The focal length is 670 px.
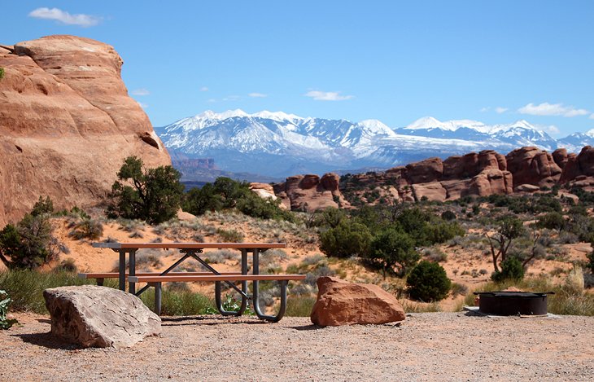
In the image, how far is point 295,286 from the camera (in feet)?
60.8

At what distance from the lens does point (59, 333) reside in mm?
6844

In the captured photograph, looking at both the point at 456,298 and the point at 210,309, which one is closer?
the point at 210,309

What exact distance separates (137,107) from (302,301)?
29340 mm

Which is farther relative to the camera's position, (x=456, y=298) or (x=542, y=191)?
(x=542, y=191)

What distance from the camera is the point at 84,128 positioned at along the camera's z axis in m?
33.6

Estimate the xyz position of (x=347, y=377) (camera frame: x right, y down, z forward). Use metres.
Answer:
(0.42, 1.55, 5.61)

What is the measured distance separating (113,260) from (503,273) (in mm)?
12238

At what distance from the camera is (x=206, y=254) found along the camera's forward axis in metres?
23.7

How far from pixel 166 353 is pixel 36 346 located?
129 centimetres

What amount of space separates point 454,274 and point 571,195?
5062cm

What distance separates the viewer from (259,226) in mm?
29969

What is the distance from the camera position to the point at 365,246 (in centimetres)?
2388

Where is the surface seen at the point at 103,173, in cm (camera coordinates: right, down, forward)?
(-911, -81, 3180)

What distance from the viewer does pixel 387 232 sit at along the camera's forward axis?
2256 cm

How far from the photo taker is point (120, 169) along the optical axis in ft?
107

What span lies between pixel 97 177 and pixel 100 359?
26537 mm

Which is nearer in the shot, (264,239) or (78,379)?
(78,379)

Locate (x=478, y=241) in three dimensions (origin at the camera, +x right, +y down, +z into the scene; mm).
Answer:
(7957, 2207, 29516)

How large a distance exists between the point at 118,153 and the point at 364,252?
1536 cm

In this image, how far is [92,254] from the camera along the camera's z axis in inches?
879

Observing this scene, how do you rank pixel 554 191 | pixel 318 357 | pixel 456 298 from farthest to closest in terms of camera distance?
pixel 554 191
pixel 456 298
pixel 318 357

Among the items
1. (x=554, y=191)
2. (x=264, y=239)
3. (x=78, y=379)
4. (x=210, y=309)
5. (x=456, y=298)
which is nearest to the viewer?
(x=78, y=379)
